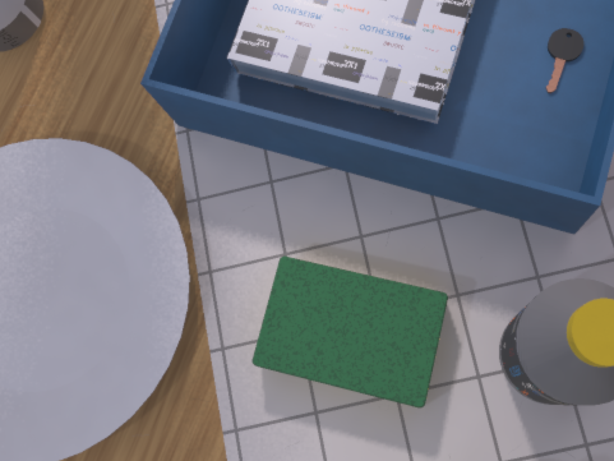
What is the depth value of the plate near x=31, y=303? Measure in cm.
In camera coordinates, the plate near x=31, y=303 has a depth of 53.1 centimeters.
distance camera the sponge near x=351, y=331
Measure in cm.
Looking through the camera, the sponge near x=351, y=331 is about 46.4 centimeters away.
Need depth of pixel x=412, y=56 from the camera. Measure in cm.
Looking through the camera, pixel x=412, y=56 is about 49.6 centimeters away.
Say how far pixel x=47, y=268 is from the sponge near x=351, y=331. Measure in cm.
The vector from pixel x=47, y=268 to the sponge near x=351, y=331 has a length of 23.3 centimeters.
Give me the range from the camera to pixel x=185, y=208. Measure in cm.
The scene depth at pixel x=185, y=208 is 53.3 centimeters.
